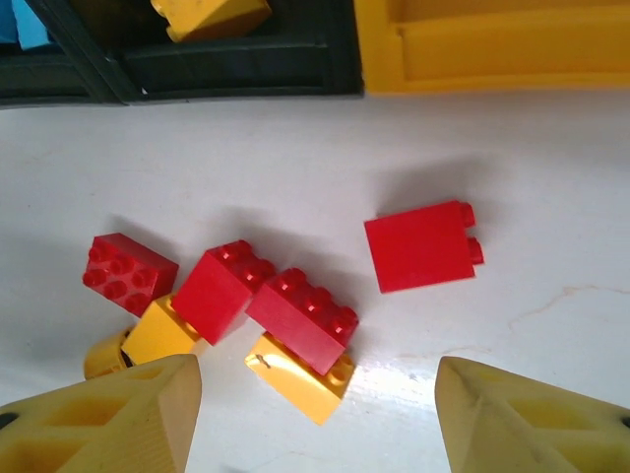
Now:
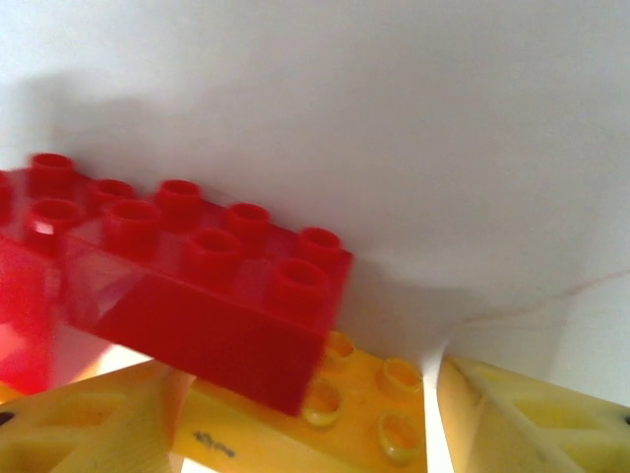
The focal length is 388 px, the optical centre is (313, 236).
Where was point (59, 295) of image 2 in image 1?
[250, 302]
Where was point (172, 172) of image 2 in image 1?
[292, 263]
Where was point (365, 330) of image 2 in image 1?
[357, 353]
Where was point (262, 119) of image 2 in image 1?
[337, 253]
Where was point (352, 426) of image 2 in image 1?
[344, 386]
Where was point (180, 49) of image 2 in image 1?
[312, 219]
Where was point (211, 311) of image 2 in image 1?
[308, 321]
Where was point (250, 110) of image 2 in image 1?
[333, 249]
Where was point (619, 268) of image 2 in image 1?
[464, 348]
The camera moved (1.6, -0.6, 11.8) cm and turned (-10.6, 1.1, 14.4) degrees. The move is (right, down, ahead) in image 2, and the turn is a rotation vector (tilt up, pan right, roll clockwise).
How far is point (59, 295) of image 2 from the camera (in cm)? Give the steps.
Match in image 1: (250, 302)
Lens distortion: small
Without the rotation = (250, 302) rotated by (10.6, -1.1, -14.4) degrees = (253, 245)
Parallax in x = 253 - 59 = 194 px
Pixels from centre = 253 - 313 = -60 px
Depth = (focal length × move right - pixels from centre × move ahead) / parallax = (388 × 1.6 - (-60) × 11.8) / 194 = (620.8 - (-708)) / 194 = 1328.8 / 194 = 6.8 cm
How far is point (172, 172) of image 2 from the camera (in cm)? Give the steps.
Match in image 1: (292, 263)
Lens distortion: small
Without the rotation = (292, 263) rotated by (10.6, -1.1, -14.4) degrees = (283, 197)
Parallax in x = 283 - 172 = 111 px
Pixels from centre = 283 - 313 = -30 px
Depth = (focal length × move right - pixels from centre × move ahead) / parallax = (388 × 1.6 - (-30) × 11.8) / 111 = (620.8 - (-354)) / 111 = 974.8 / 111 = 8.8 cm
